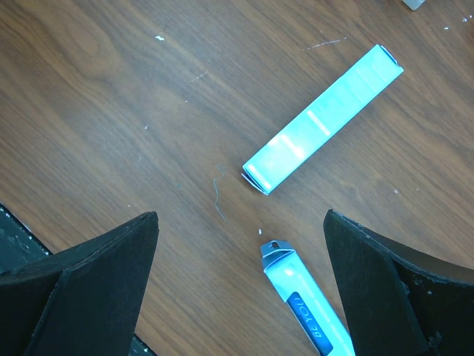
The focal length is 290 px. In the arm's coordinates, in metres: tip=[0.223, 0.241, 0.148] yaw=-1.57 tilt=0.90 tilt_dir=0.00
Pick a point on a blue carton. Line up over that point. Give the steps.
Blue carton: at (312, 129)
Spot straight below the gripper: (241, 204)
Offset right in the picture ≈ 0.060 m
Offset up in the picture ≈ 0.065 m
Picture right, in the arm's axes = (cos(yaw), sin(yaw)) = (cos(-1.57), sin(-1.57)) = (0.001, -1.000)
Picture up, in the arm's axes = (-sin(yaw), cos(yaw)) = (1.000, 0.001)
Move = offset right · picture right + offset up · picture up = 0.060 · (0.001, -1.000) + 0.065 · (1.000, 0.001) = (0.065, -0.060) m
New position = tip + move = (0.223, 0.241) + (0.065, -0.060) = (0.288, 0.181) m
Length of the move = √(0.065² + (-0.060)²) = 0.088 m
Lined up before moving (within 0.02 m)? 0.088 ≥ 0.02, so no
